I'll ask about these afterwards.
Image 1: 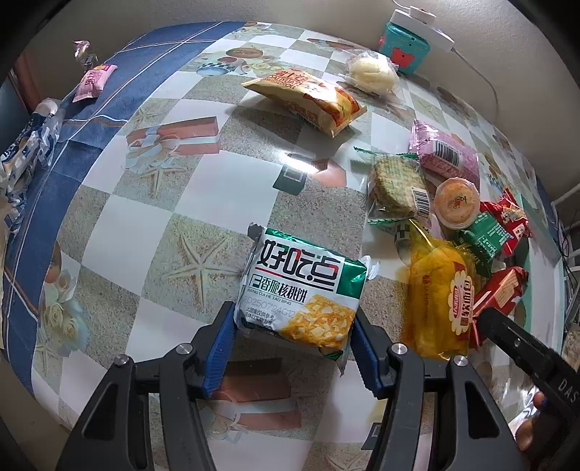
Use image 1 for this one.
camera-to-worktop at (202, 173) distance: 15.1 cm
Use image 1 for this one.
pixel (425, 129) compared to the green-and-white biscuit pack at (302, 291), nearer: the green-and-white biscuit pack at (302, 291)
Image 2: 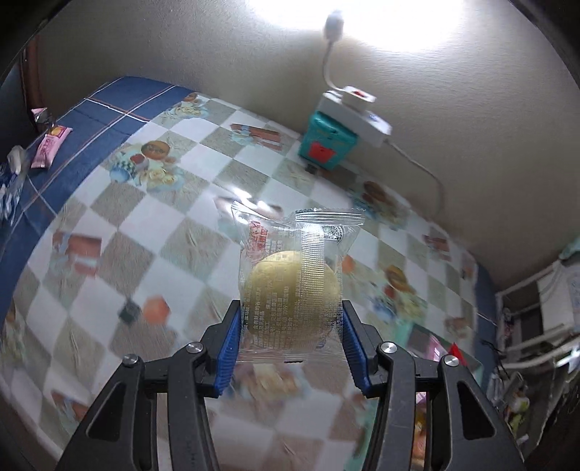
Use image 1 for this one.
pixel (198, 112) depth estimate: 17.1 cm
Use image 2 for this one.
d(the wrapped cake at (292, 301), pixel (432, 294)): 36.6 cm
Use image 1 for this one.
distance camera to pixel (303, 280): 10.5 cm
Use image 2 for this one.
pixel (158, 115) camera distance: 30.4 cm
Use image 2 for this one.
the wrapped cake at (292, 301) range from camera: 10.3 cm
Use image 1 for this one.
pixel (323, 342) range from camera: 9.3 cm
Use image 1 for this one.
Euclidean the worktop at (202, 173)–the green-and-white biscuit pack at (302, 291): 11.5 cm
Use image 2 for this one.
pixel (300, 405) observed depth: 20.4 cm
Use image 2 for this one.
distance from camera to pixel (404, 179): 40.2 cm
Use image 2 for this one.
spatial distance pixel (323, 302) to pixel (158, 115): 42.6 cm
